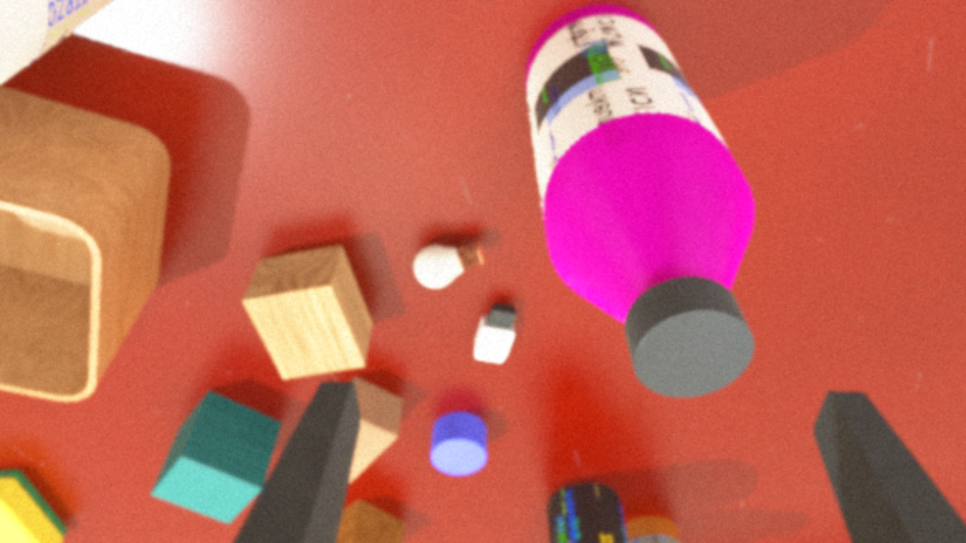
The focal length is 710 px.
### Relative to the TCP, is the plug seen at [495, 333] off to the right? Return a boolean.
false

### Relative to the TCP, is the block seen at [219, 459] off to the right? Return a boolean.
false

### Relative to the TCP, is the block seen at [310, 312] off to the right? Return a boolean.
false

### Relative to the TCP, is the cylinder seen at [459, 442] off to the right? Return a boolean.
false

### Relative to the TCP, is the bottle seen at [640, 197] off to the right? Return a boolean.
true

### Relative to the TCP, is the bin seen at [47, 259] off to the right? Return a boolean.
false

